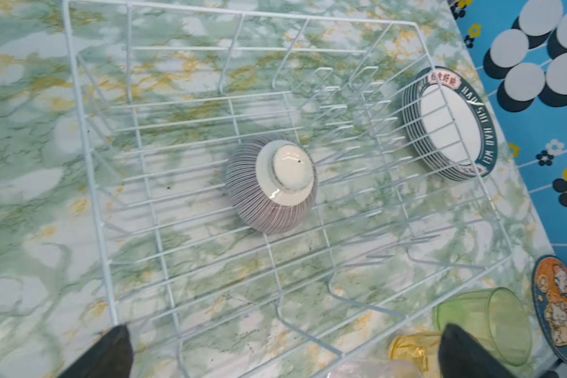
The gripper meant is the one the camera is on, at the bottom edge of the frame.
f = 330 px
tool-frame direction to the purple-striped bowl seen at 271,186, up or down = down
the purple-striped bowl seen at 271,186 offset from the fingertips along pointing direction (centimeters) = 22.9
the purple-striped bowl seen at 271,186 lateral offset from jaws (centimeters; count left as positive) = 0.9
